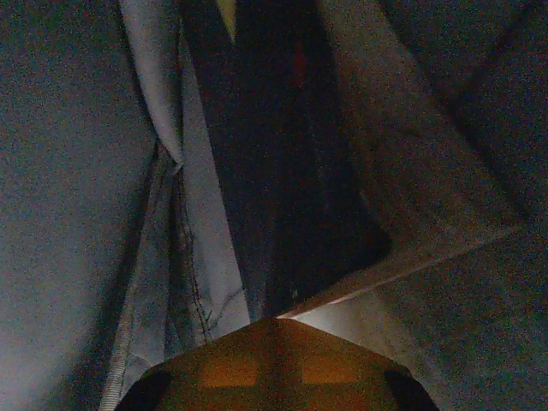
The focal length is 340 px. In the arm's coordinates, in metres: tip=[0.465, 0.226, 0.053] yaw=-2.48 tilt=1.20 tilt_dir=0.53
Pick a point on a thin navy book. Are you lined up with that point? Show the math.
Thin navy book: at (291, 171)
Spot straight below the gripper: (377, 308)
Offset right in the picture ≈ -0.047 m
Offset up in the picture ≈ 0.034 m
Picture right, in the arm's axes = (cos(yaw), sin(yaw)) = (cos(-2.48), sin(-2.48)) = (-0.789, -0.614)
Picture up, in the arm's axes = (-sin(yaw), cos(yaw)) = (0.614, -0.789)
Move = offset right * picture right + offset up * picture up = -0.047 * (-0.789, -0.614) + 0.034 * (0.614, -0.789) = (0.058, 0.002) m
New position = tip + move = (0.465, 0.226) + (0.058, 0.002) = (0.523, 0.228) m
Length of the move = sqrt(0.058^2 + 0.002^2) = 0.058 m
Lined up (within 0.02 m)? 0.058 >= 0.02, so no
